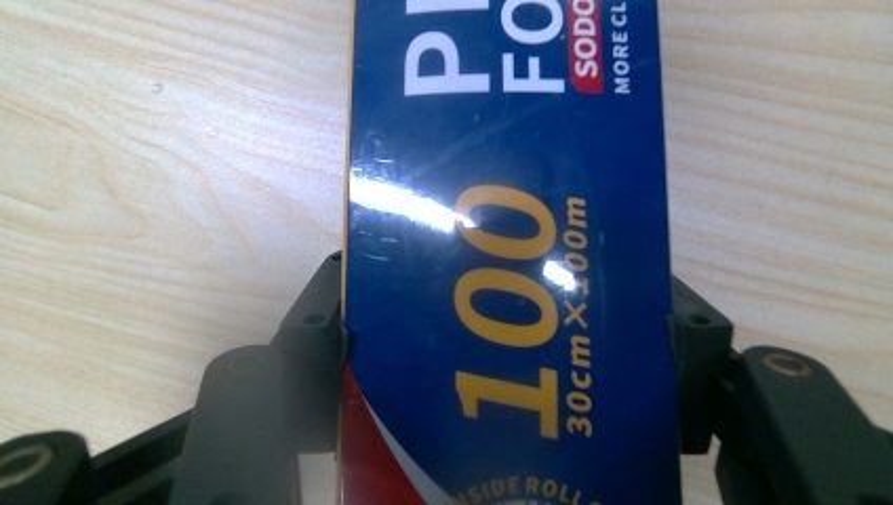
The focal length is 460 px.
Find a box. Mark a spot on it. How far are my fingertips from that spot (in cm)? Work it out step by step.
Where the fingertips would meet: at (481, 287), depth ~ 11.2 cm
Box: at (510, 407), depth ~ 6.7 cm
Forward = object depth - fingertip depth = 6.7 - 11.2 = -4.5 cm
Right of the fingertips ~ 0.1 cm
Down from the fingertips ~ 1.4 cm
Straight-line distance = sqrt(forward**2 + right**2 + down**2) = sqrt((-4.5)**2 + 0.1**2 + 1.4**2) = 4.7 cm
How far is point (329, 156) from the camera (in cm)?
14.1
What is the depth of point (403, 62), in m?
0.079
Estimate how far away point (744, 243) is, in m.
0.129
